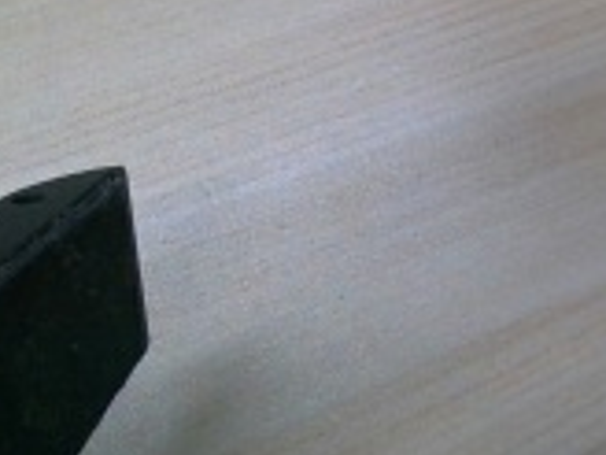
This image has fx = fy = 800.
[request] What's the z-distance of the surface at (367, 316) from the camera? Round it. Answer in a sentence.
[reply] The camera is 5 inches from the surface at (367, 316).
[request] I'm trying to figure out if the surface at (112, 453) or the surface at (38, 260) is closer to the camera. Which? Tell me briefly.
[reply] Should be the surface at (38, 260).
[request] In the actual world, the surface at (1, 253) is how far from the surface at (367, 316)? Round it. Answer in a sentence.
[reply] I get 2 inches.
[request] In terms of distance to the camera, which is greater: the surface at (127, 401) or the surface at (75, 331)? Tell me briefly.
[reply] The surface at (127, 401).
